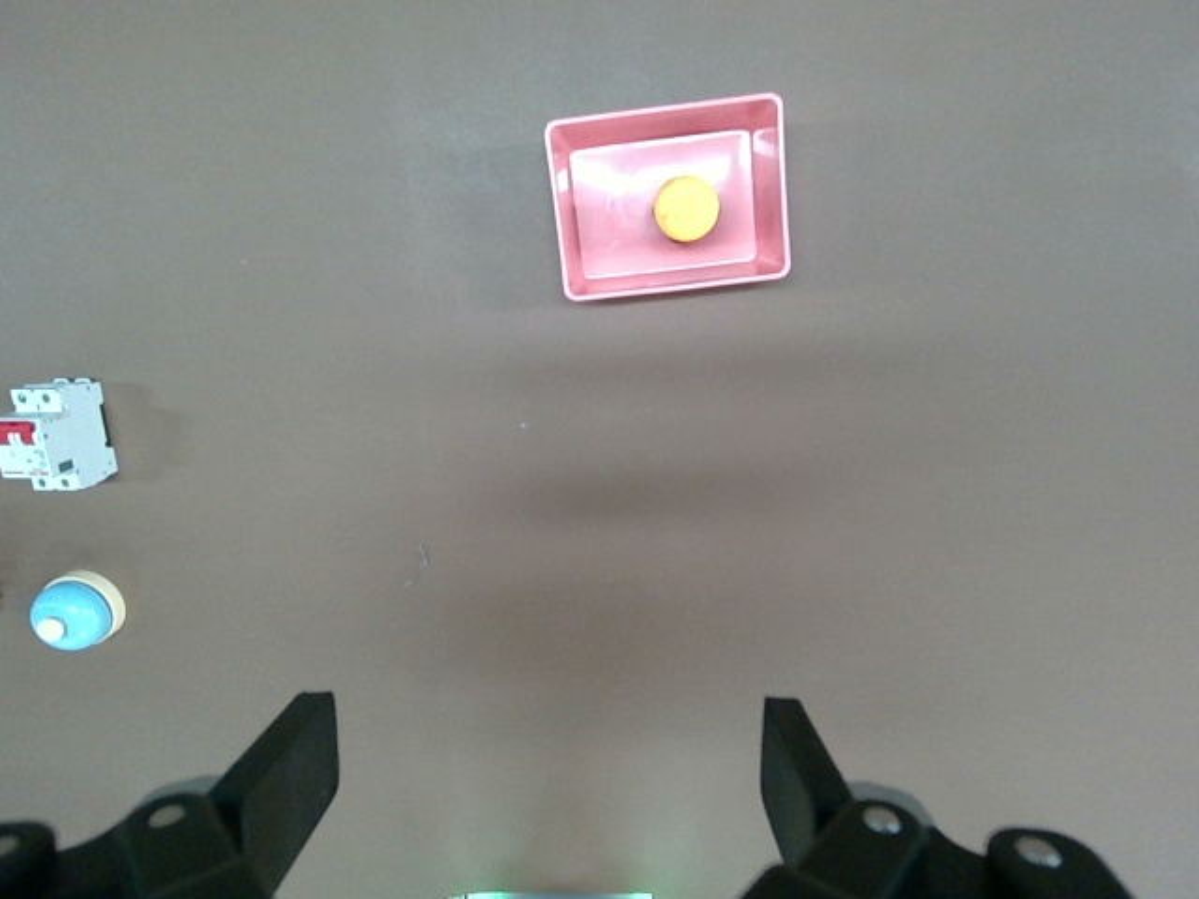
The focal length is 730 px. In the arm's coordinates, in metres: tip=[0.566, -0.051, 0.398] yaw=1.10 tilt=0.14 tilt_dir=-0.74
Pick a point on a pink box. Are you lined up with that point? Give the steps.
Pink box: pixel (613, 160)
Where the gripper would land: (603, 401)
Gap right in the picture ≈ 0.009 m
Gap up in the picture ≈ 0.173 m
Picture right, in the arm's axes = (cos(yaw), sin(yaw)) = (cos(1.10), sin(1.10)) = (0.454, 0.891)
Picture up, in the arm's axes = (-sin(yaw), cos(yaw)) = (-0.891, 0.454)
Move = gap right × picture right + gap up × picture up = 0.009 × (0.454, 0.891) + 0.173 × (-0.891, 0.454) = (-0.150, 0.087) m
Target = tip + move = (0.566, -0.051) + (-0.150, 0.087) = (0.416, 0.036) m
Distance to move = √((-0.150)² + 0.087²) = 0.173 m
Lined up (within 0.02 m)? 0.173 ≥ 0.02, so no
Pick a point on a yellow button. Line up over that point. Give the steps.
Yellow button: pixel (688, 205)
Where the gripper would land: (603, 401)
Gap right in the picture ≈ 0.056 m
Gap up in the picture ≈ 0.137 m
Picture right, in the arm's axes = (cos(yaw), sin(yaw)) = (cos(1.10), sin(1.10)) = (0.454, 0.891)
Picture up, in the arm's axes = (-sin(yaw), cos(yaw)) = (-0.891, 0.454)
Move = gap right × picture right + gap up × picture up = 0.056 × (0.454, 0.891) + 0.137 × (-0.891, 0.454) = (-0.097, 0.112) m
Target = tip + move = (0.566, -0.051) + (-0.097, 0.112) = (0.469, 0.061) m
Distance to move = √((-0.097)² + 0.112²) = 0.148 m
Lined up before the move (within 0.02 m)? 0.148 ≥ 0.02, so no
